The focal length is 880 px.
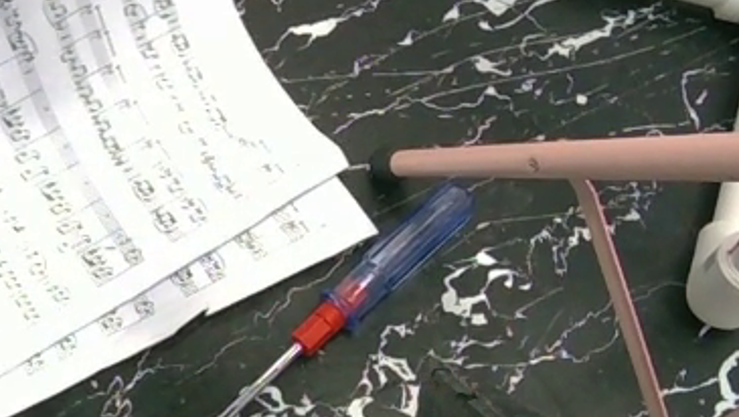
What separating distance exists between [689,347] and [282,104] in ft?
0.80

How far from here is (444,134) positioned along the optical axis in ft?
1.64

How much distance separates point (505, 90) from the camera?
0.52 meters

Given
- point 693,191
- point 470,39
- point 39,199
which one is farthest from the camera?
point 470,39

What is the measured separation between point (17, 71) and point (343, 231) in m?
0.19

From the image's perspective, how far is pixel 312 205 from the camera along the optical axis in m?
0.47

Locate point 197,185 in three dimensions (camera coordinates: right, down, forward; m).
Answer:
(-0.094, -0.013, 0.470)

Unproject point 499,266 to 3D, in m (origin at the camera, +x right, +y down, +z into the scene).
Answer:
(0.063, 0.030, 0.462)

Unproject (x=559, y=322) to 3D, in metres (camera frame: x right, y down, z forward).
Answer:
(0.090, 0.057, 0.448)

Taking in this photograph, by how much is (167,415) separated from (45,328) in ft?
0.26

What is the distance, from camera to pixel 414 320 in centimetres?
44.2

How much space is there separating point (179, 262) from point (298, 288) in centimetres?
6.3

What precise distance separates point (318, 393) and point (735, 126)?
0.26 meters

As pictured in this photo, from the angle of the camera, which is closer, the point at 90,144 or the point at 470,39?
the point at 90,144

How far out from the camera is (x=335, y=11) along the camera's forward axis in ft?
1.78

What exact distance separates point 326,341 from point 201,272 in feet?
0.25

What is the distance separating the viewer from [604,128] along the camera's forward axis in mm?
511

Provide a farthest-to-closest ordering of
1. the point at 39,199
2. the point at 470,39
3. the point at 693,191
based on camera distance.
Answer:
the point at 470,39
the point at 693,191
the point at 39,199

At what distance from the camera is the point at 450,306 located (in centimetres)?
44.8

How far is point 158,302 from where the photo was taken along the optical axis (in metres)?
0.43

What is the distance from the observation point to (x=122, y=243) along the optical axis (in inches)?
17.62
